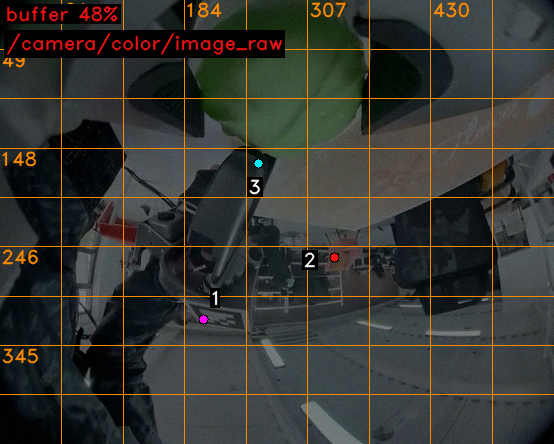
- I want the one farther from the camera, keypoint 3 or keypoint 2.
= keypoint 2
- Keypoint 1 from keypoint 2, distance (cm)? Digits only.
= 316.7
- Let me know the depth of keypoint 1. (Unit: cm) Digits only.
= 14.1
